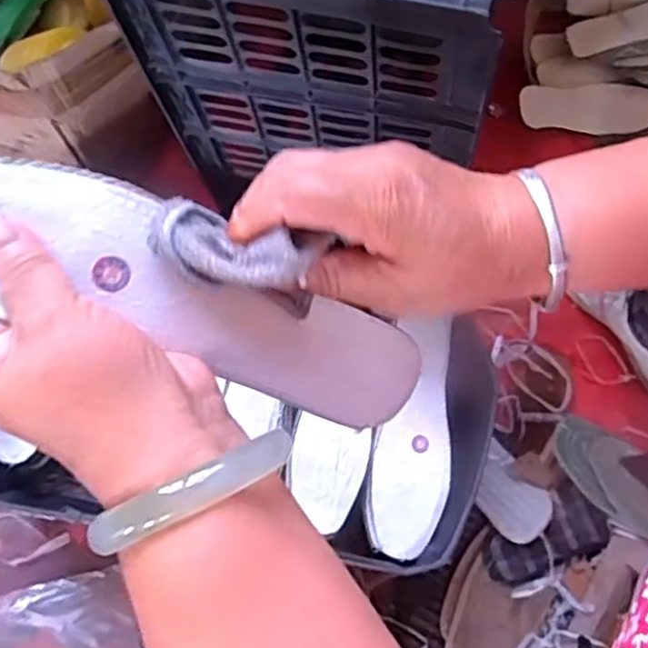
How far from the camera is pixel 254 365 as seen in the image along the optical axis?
31.0 cm

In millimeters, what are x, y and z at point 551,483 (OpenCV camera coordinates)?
(231, 153, 724)

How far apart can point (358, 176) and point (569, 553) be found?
0.594 metres

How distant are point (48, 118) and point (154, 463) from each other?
21.84 inches

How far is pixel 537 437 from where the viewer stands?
0.761 m

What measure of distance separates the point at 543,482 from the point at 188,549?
55.4 cm

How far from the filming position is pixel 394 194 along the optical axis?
0.258 m

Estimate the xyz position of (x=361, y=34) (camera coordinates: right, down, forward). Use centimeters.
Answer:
(2.6, -19.7, 44.6)

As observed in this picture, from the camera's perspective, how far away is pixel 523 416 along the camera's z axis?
76.9cm

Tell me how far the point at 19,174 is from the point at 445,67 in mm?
297

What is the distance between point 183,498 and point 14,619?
0.636 metres

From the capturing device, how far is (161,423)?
0.837ft

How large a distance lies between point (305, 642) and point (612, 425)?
0.616 m

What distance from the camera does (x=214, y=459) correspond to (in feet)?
0.842

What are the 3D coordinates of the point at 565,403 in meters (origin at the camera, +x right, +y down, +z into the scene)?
(0.269, 0.082, 0.778)

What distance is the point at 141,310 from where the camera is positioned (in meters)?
0.297

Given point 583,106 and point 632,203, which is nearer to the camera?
point 632,203

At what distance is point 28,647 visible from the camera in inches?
30.81

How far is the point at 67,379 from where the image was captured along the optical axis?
0.247m
